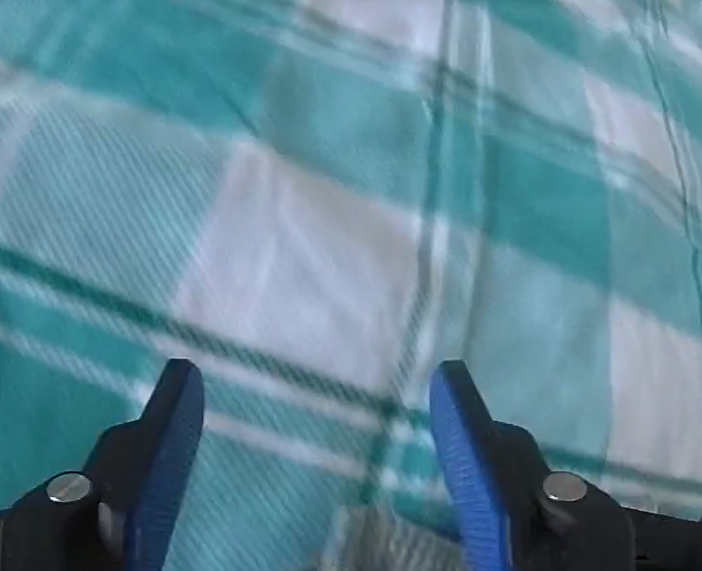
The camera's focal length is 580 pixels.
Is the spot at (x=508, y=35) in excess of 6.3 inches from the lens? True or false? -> True
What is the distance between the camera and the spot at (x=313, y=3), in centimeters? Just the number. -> 25.2
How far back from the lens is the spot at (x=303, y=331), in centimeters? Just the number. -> 18.5
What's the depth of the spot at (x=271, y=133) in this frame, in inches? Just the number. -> 8.3
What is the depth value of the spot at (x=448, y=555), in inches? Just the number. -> 6.8
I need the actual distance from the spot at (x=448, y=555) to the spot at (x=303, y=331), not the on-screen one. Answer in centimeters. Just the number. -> 8.7
